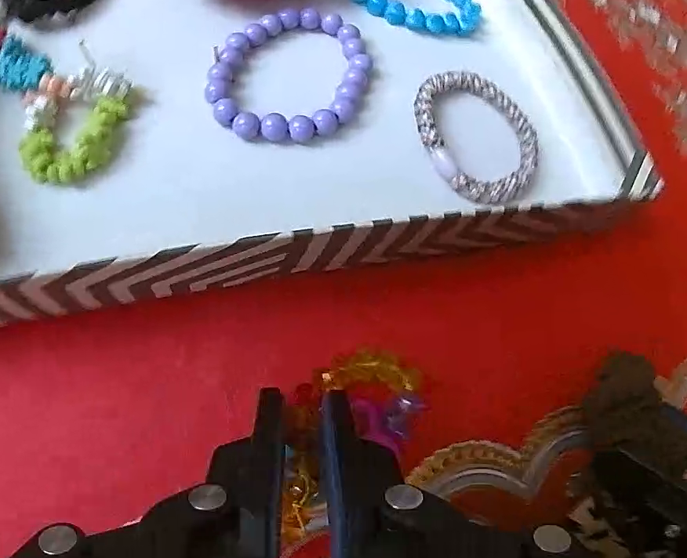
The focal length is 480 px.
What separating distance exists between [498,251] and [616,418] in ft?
0.242

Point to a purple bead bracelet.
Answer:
[291, 74]

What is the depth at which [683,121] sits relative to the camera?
0.252 m

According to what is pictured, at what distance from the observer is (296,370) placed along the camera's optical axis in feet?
0.458

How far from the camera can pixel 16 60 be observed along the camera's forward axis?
14.0 centimetres

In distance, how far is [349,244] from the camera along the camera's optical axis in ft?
0.417

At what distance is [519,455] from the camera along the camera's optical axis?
14.8 centimetres

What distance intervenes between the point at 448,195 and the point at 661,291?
4.66 inches

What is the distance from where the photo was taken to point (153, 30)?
168 millimetres

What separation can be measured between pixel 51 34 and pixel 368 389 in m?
0.187

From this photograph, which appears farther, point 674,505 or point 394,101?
point 394,101

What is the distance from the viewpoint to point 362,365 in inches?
5.63

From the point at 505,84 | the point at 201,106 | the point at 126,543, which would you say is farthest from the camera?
the point at 505,84

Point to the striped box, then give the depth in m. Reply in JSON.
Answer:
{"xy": [228, 266], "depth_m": 0.118}

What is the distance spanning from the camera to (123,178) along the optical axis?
14.4 centimetres

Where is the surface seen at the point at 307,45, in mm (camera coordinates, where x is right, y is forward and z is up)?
(-13, 182, 96)

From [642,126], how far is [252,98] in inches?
8.58

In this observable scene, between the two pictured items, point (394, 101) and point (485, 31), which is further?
point (485, 31)

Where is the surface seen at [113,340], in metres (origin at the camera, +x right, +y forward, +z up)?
(-0.067, 0.129, -0.018)
